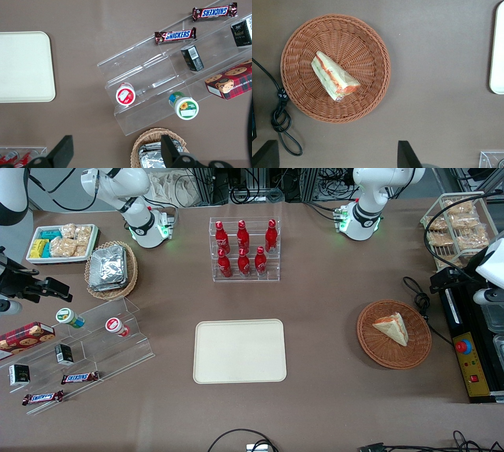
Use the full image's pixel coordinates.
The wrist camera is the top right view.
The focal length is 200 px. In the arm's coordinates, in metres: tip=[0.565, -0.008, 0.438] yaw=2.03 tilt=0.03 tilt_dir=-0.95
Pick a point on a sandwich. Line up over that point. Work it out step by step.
Sandwich: at (335, 76)
Spot straight below the gripper: (354, 71)
Offset right in the picture: about -0.044 m
Offset up in the picture: about 0.002 m
Picture right, in the arm's axes = (cos(yaw), sin(yaw)) = (cos(2.03), sin(2.03)) = (-0.443, 0.896)
Picture up, in the arm's axes = (-sin(yaw), cos(yaw)) = (-0.896, -0.443)
Move = offset right * picture right + offset up * picture up = -0.044 * (-0.443, 0.896) + 0.002 * (-0.896, -0.443) = (0.018, -0.040) m
New position = tip + move = (0.565, -0.008) + (0.018, -0.040) = (0.583, -0.048) m
Distance to move = sqrt(0.018^2 + (-0.040)^2) = 0.044 m
Lined up to begin with (within 0.02 m)? 0.044 >= 0.02, so no
